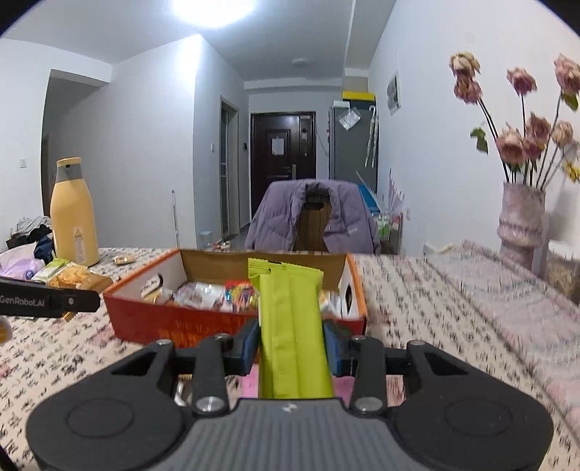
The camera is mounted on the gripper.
Depth check: is the point at (x=326, y=178) in front of the point at (x=135, y=345) from the camera's point of view?
no

please estimate depth for the point at (x=210, y=399)
Measure in feet. Leave out the unit.
0.2

How far away from the viewer does the point at (x=237, y=319) sit? Measure in feet. Leave out the unit.
0.9

Which is nearer to us in this shot, the point at (x=235, y=232) or the point at (x=90, y=100)?
point at (x=90, y=100)

What's the camera's distance to the point at (x=100, y=107)? Measure in feet. Leave out the unit.
8.0

Find the distance between the point at (x=100, y=107) and the point at (x=210, y=399). Measure in feet. Leave out the unit.
13.2

In the actual world, the point at (x=237, y=319) is how far from the point at (x=326, y=178)? Measure in feet. Leave out the unit.
15.5

